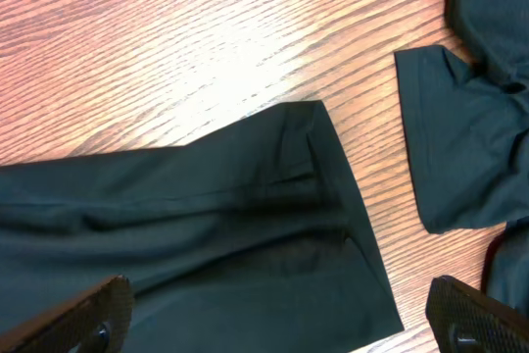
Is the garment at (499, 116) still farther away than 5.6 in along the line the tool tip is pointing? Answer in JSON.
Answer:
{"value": true}
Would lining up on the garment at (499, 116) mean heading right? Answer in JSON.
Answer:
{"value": true}
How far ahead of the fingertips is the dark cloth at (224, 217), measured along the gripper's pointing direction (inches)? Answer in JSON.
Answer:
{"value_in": 6}
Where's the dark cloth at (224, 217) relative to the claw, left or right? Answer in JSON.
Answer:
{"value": "left"}
